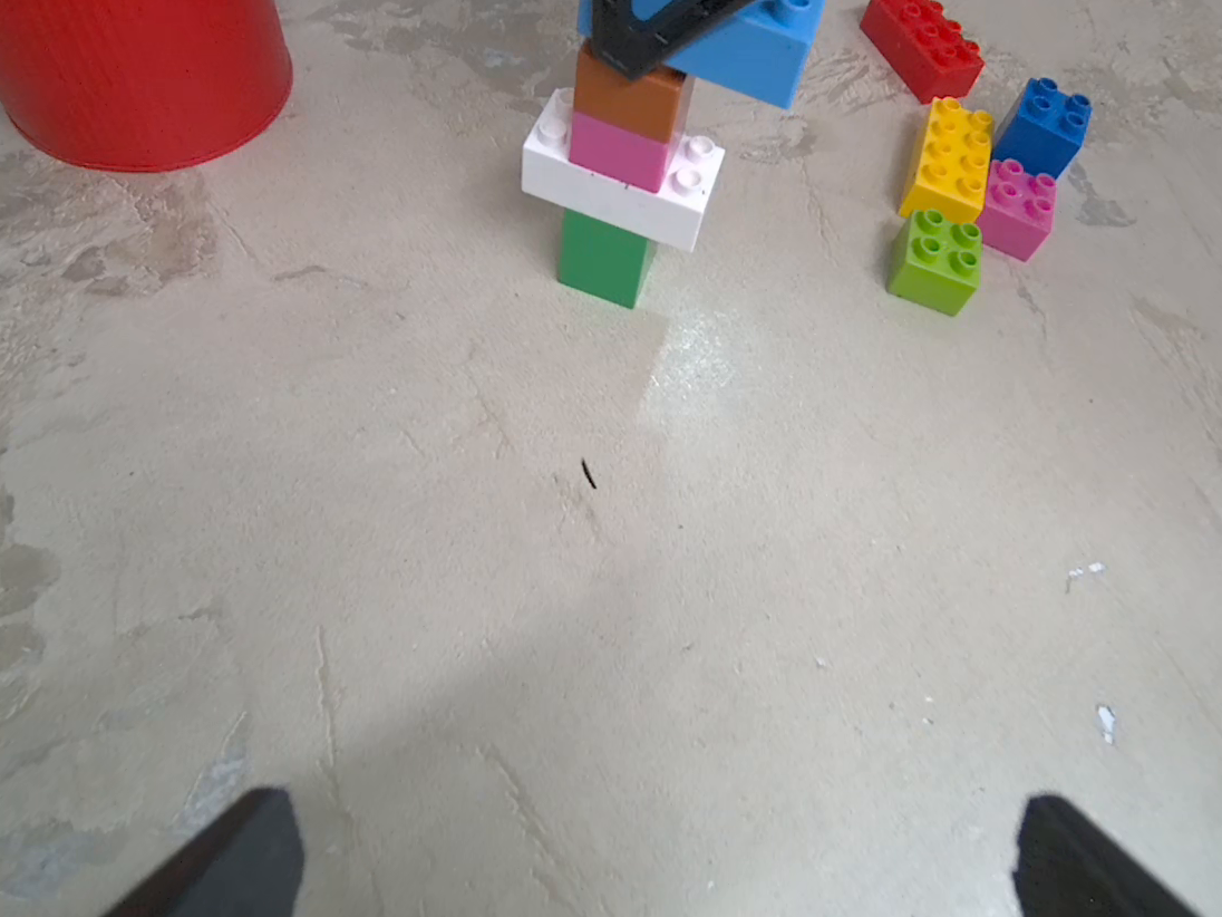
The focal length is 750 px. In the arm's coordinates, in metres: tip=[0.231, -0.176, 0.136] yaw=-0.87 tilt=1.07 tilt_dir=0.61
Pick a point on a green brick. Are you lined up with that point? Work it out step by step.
Green brick: pixel (934, 279)
Spot straight below the gripper: (597, 889)
Error right in the picture ≈ 0.129 m
Error up in the picture ≈ 0.203 m
Picture right, in the arm's axes = (cos(yaw), sin(yaw)) = (cos(-0.87), sin(-0.87)) = (0.645, -0.764)
Picture up, in the arm's axes = (-sin(yaw), cos(yaw)) = (0.764, 0.645)
Move = error right × picture right + error up × picture up = 0.129 × (0.645, -0.764) + 0.203 × (0.764, 0.645) = (0.238, 0.032) m
Goal = tip + move = (0.231, -0.176) + (0.238, 0.032) = (0.469, -0.144) m
Distance to move = √(0.238² + 0.032²) = 0.240 m
Lined up (within 0.02 m)? 0.240 ≥ 0.02, so no
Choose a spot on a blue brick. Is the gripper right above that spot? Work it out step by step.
Blue brick: pixel (1046, 122)
Spot straight below the gripper: (597, 889)
Error right in the picture ≈ 0.193 m
Error up in the picture ≈ 0.286 m
Picture right, in the arm's axes = (cos(yaw), sin(yaw)) = (cos(-0.87), sin(-0.87)) = (0.645, -0.764)
Picture up, in the arm's axes = (-sin(yaw), cos(yaw)) = (0.764, 0.645)
Move = error right × picture right + error up × picture up = 0.193 × (0.645, -0.764) + 0.286 × (0.764, 0.645) = (0.343, 0.037) m
Goal = tip + move = (0.231, -0.176) + (0.343, 0.037) = (0.574, -0.139) m
Distance to move = √(0.343² + 0.037²) = 0.345 m
Lined up (within 0.02 m)? 0.345 ≥ 0.02, so no
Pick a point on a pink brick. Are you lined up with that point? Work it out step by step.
Pink brick: pixel (1016, 219)
Spot straight below the gripper: (597, 889)
Error right in the picture ≈ 0.174 m
Error up in the picture ≈ 0.240 m
Picture right, in the arm's axes = (cos(yaw), sin(yaw)) = (cos(-0.87), sin(-0.87)) = (0.645, -0.764)
Picture up, in the arm's axes = (-sin(yaw), cos(yaw)) = (0.764, 0.645)
Move = error right × picture right + error up × picture up = 0.174 × (0.645, -0.764) + 0.240 × (0.764, 0.645) = (0.296, 0.022) m
Goal = tip + move = (0.231, -0.176) + (0.296, 0.022) = (0.527, -0.154) m
Distance to move = √(0.296² + 0.022²) = 0.297 m
Lined up (within 0.02 m)? 0.297 ≥ 0.02, so no
